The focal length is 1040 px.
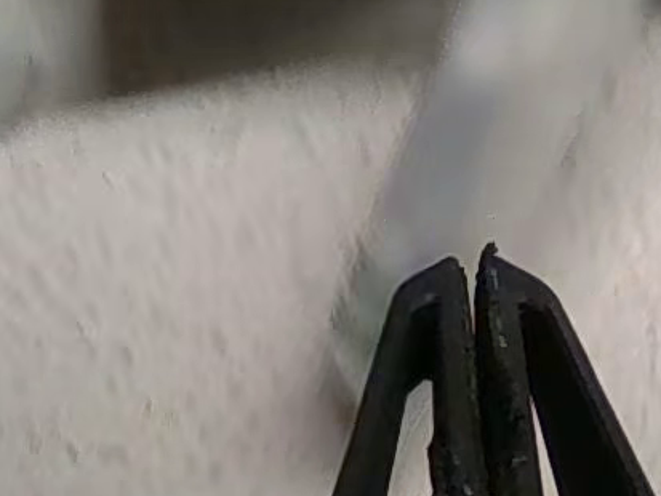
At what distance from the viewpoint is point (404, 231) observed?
20.0 cm

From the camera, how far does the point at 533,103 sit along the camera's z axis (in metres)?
0.18

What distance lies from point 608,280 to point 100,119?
11.7 cm

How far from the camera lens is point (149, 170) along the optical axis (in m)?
0.23

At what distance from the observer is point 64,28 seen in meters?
0.23

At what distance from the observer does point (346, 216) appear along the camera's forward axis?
0.755 feet

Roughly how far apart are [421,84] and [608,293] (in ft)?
0.20

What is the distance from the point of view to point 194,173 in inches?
9.18

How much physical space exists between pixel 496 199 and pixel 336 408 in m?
0.07

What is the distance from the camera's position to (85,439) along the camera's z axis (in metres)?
0.24

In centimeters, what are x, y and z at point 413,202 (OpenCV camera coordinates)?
(1.6, -0.8, 19.8)

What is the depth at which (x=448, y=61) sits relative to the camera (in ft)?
0.62

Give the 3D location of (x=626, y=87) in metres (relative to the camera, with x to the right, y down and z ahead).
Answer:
(0.063, -0.034, 0.221)

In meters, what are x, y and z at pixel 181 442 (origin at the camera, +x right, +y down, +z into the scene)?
(-0.034, 0.045, 0.239)

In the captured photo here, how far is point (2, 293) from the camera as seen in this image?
24.0cm
